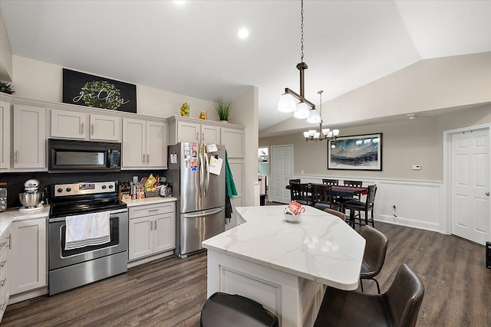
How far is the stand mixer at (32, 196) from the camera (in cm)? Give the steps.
Endpoints: (30, 179), (30, 210)
Physical size: about 34.2 cm
Size in pixels = 210 - 179 = 31 px
Focal length: about 220 px
Depth = focal length * physical size / size in pixels = 220 * 34.2 / 31 = 242.7 cm
